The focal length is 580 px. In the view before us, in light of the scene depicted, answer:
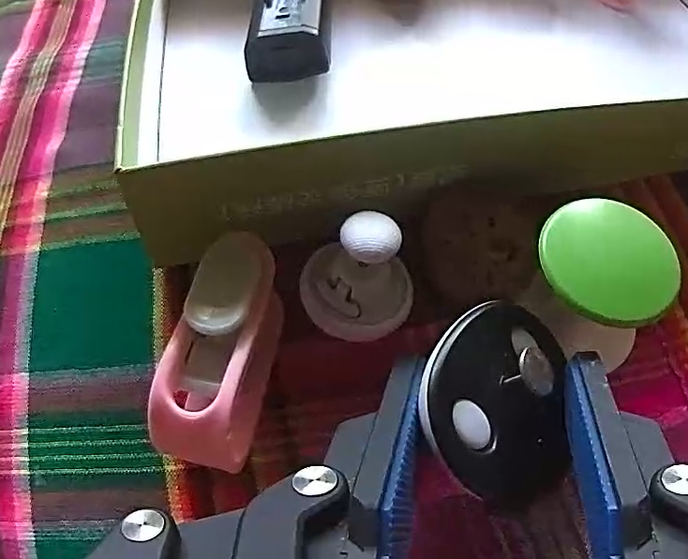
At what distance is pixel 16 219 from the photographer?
0.516 ft

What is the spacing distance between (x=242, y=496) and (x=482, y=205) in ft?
0.29

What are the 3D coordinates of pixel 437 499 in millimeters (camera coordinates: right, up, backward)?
(18, -48, -118)

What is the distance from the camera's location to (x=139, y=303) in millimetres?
144

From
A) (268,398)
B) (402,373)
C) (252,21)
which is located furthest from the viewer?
(252,21)

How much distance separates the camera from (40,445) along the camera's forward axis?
125 mm

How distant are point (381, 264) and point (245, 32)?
117 millimetres

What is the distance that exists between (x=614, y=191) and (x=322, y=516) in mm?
134

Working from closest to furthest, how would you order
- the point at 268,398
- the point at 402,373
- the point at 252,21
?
the point at 402,373
the point at 268,398
the point at 252,21

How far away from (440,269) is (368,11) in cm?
12.1

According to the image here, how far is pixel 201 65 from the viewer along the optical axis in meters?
0.19

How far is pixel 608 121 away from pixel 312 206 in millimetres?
77

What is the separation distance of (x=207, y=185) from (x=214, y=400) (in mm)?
45

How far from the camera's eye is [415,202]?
14.3 centimetres

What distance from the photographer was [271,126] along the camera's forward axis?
0.560ft

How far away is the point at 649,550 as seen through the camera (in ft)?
0.21

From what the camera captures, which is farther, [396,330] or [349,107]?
[349,107]

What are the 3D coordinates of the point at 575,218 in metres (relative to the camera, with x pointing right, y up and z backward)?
(0.051, 0.013, -0.119)

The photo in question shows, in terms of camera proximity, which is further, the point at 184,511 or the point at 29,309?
the point at 29,309

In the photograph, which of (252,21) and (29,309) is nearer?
(29,309)

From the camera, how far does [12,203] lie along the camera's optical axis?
16.0cm

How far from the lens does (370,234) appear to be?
11.6cm

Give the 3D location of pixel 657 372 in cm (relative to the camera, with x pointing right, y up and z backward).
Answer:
(7.8, -2.6, -13.1)
